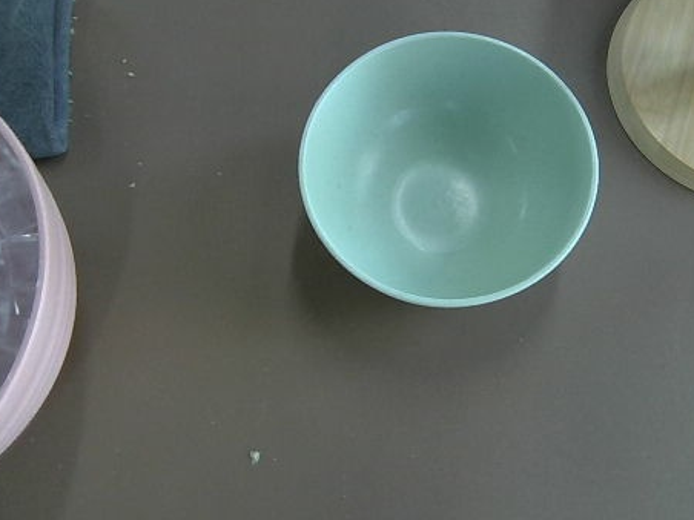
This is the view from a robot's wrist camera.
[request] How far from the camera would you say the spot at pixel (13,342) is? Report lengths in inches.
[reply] 12.0 inches
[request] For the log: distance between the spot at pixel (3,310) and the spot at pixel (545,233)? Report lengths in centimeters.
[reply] 23.8 centimeters
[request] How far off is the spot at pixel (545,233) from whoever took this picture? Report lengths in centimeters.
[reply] 32.1 centimeters
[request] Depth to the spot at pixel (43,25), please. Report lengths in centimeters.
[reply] 40.5 centimeters
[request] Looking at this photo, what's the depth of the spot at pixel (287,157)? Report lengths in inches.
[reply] 15.2 inches
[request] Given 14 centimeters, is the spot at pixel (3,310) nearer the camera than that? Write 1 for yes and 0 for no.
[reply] 0
